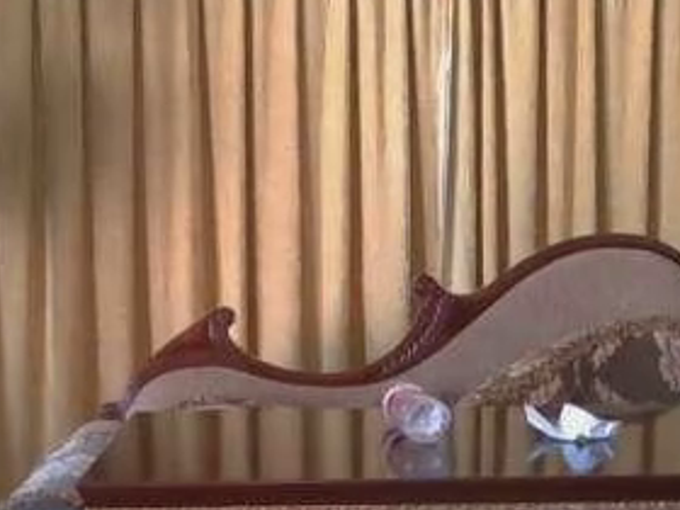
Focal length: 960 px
Prompt: Give me the depth of the surface at x=23, y=404. In feet, please. Tell me briefly.
Response: 10.2 ft or so.

Prompt: Compute the depth of the surface at x=377, y=287 in camera coordinates. In feet, please. Tell me briefly.
Response: That's 10.5 ft.

Prompt: What distance separates the surface at x=601, y=307 from the camera? In feet, please. Tell me briefly.
Response: Looks like 8.6 ft.

Prompt: Can you tell me whether the surface at x=389, y=363 or the surface at x=455, y=265 is closer to the camera? Tell me briefly.
Response: The surface at x=389, y=363 is closer.

Prompt: Q: distance between the surface at x=71, y=88 and the surface at x=455, y=265? In feet, please. Tell me briefly.
Response: Roughly 4.6 ft in a straight line.

Prompt: is the surface at x=71, y=88 closer than 4.6 ft to the camera
Return a boolean.
Response: false

